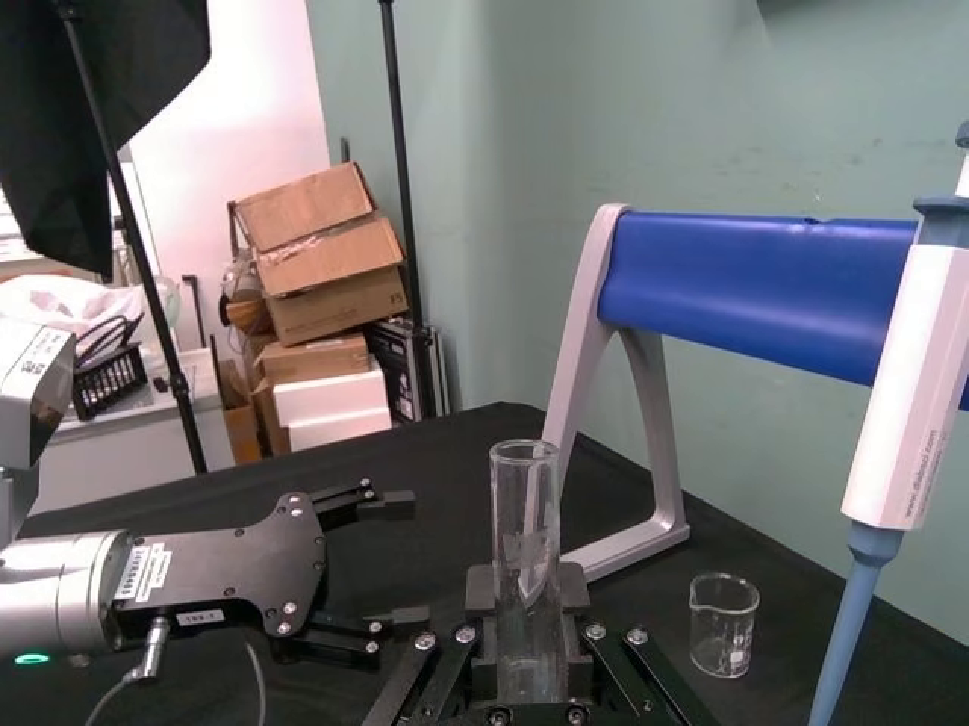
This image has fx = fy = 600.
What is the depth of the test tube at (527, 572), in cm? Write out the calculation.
True size ≈ 1.7 cm
Edges: (494, 573), (559, 572)
Apparent size = √((559 - 494)² + (573 - 572)²) = 65 px
Depth = focal length × true size / apparent size = 600 × 1.7 / 65 = 15.7 cm
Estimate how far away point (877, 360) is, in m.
0.246
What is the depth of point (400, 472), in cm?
65.1
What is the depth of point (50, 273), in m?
1.447
